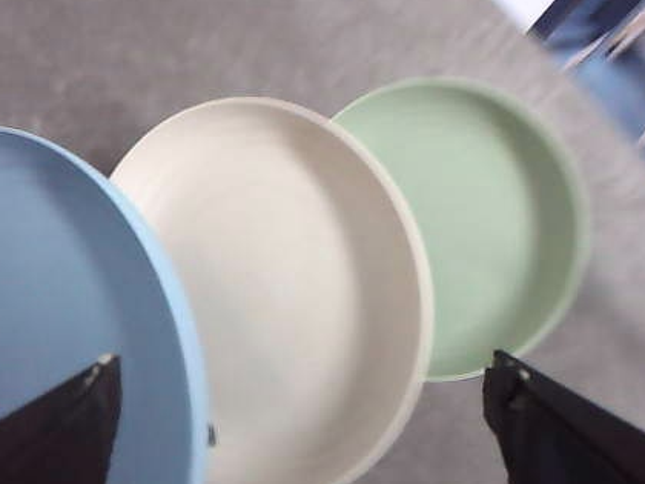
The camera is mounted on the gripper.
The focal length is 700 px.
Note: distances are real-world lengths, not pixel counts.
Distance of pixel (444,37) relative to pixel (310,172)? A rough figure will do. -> 59 centimetres.
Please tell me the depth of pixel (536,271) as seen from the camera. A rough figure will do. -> 44 centimetres.
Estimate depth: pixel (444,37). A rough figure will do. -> 86 centimetres.
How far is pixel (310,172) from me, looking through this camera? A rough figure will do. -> 34 centimetres.
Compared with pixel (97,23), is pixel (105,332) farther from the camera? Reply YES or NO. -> NO.
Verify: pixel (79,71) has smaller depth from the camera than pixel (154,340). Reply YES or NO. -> NO.
